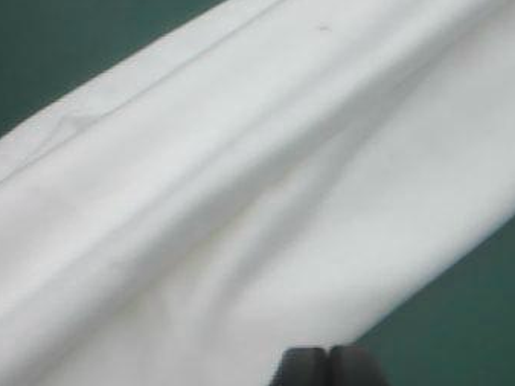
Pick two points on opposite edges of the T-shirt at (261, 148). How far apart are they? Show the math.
Real size ≈ 13.3 cm
Opposite edges: (171, 34), (388, 310)
Apparent size = √((388 − 171)² + (310 − 34)²) = 351 px
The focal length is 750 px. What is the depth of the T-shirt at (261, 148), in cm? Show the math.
Distance from the camera = focal length × real size / apparent size = 750 × 13.3 / 351 = 28.4 cm
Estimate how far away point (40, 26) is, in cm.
29.3
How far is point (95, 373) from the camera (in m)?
0.257
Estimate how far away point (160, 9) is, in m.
0.298
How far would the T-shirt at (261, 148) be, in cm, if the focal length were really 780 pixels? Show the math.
Distance from the camera = focal length × real size / apparent size = 780 × 13.3 / 351 = 29.6 cm
